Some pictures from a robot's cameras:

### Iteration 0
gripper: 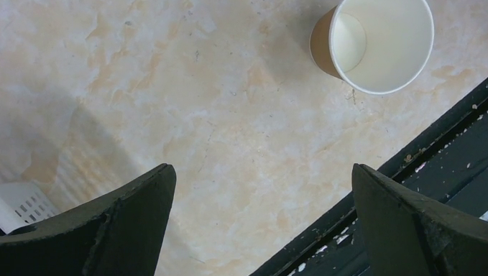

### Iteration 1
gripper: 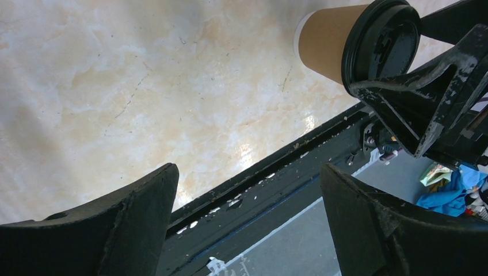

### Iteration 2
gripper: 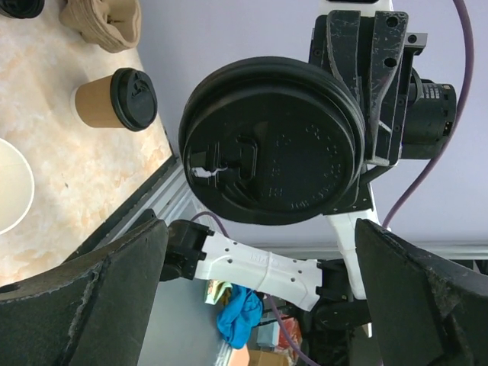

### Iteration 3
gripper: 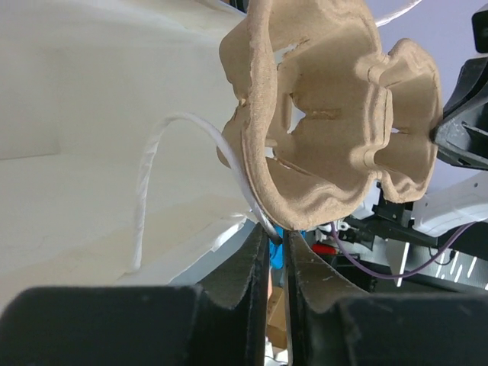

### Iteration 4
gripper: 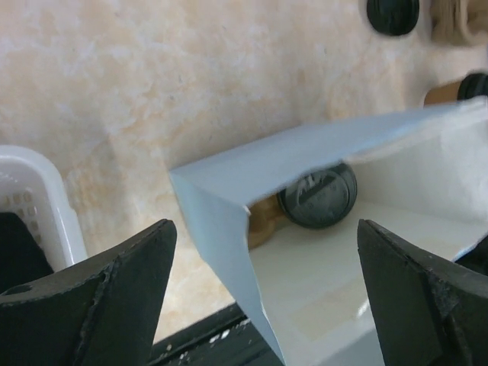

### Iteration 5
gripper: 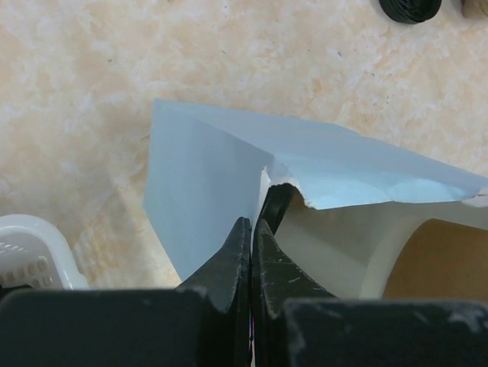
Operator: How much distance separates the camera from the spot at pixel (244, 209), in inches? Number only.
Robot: 6.1
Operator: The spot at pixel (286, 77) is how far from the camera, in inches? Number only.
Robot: 17.7
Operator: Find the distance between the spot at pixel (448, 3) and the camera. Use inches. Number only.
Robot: 20.6
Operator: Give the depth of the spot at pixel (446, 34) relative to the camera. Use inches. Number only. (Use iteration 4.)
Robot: 20.2
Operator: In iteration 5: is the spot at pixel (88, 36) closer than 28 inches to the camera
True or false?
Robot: true
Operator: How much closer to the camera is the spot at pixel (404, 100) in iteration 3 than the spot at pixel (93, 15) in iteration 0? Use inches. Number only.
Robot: 1.9
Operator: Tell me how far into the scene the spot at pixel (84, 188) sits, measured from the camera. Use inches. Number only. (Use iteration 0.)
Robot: 12.9
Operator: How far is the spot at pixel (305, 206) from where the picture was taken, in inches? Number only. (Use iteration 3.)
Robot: 5.6
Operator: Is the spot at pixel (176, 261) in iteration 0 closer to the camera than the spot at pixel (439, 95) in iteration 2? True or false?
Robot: false
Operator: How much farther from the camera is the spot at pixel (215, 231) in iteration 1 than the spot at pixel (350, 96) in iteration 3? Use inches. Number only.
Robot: 7.0
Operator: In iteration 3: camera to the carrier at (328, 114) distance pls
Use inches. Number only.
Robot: 7.3
